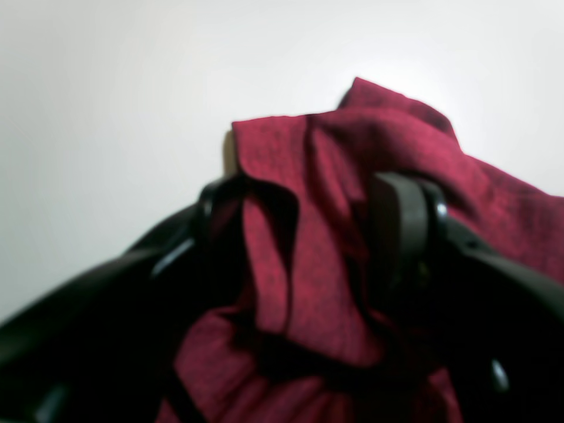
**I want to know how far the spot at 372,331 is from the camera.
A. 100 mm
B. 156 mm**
A. 100 mm

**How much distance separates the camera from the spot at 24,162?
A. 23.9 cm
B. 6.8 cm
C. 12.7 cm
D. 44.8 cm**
C. 12.7 cm

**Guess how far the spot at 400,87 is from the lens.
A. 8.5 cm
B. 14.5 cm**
B. 14.5 cm

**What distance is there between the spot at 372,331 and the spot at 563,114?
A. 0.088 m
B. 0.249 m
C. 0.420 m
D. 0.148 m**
D. 0.148 m

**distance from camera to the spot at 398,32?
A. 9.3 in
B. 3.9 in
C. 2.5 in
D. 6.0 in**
D. 6.0 in

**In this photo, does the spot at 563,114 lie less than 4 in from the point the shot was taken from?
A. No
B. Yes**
A. No

